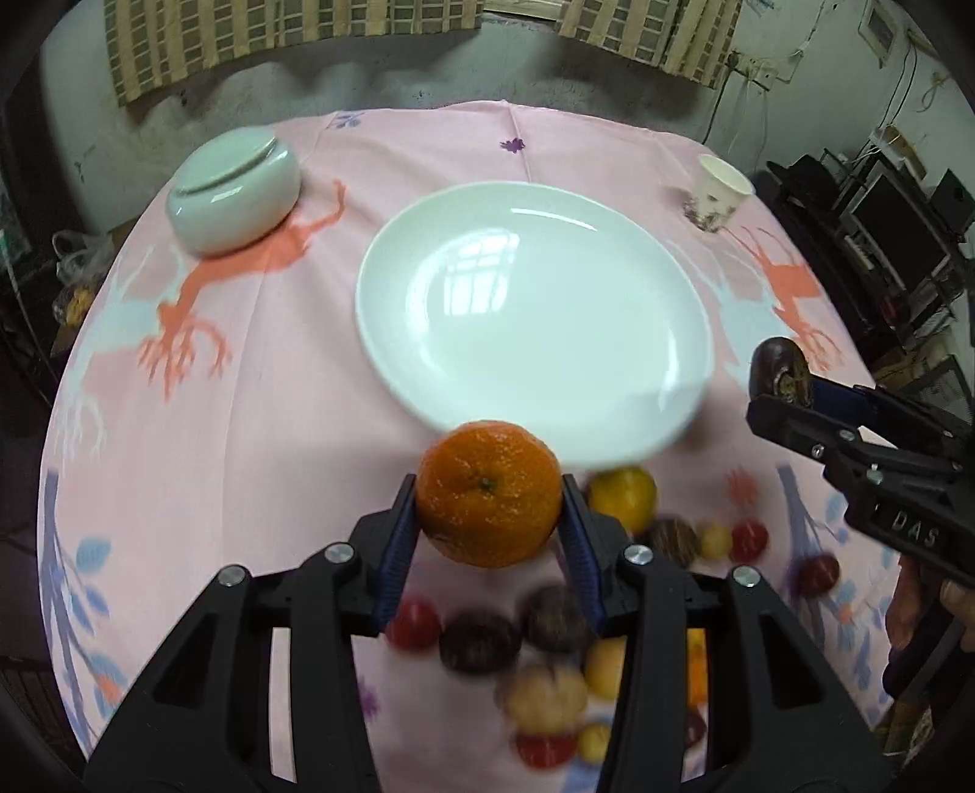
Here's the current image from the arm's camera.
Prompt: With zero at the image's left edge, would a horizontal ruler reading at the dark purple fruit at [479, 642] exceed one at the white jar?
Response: yes

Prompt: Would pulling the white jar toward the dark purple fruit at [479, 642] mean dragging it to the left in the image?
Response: no

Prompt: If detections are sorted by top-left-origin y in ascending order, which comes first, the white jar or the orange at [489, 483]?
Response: the white jar

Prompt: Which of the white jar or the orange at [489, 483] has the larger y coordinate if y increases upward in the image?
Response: the white jar

